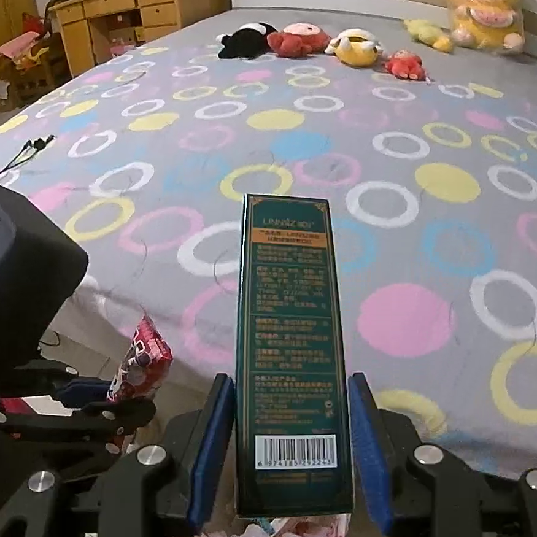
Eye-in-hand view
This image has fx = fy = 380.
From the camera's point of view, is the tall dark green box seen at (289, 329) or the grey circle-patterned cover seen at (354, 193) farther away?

the grey circle-patterned cover

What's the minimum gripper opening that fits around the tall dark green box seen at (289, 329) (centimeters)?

about 3.5 centimeters

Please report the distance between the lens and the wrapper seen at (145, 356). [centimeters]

about 18.6 centimeters

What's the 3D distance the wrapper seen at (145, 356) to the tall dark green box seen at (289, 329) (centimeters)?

about 9.9 centimeters

